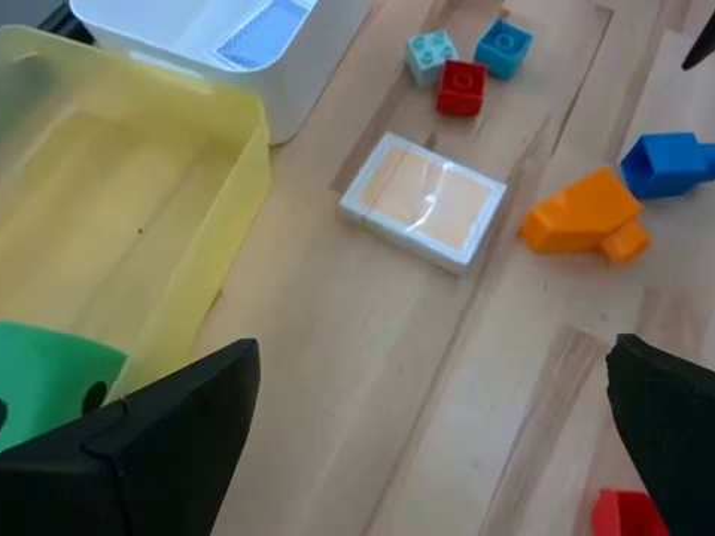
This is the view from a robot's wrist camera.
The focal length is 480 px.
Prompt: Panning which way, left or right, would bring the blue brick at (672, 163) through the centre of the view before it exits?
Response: right

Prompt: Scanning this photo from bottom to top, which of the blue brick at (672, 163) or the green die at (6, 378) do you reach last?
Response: the blue brick

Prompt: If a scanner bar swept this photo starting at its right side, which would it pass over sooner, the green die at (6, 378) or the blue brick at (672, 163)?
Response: the blue brick

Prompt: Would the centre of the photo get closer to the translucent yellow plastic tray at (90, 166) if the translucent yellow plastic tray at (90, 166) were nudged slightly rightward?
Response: yes

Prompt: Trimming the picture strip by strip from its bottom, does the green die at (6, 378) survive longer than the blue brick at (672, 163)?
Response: no

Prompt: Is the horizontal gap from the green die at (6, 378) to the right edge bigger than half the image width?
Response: yes

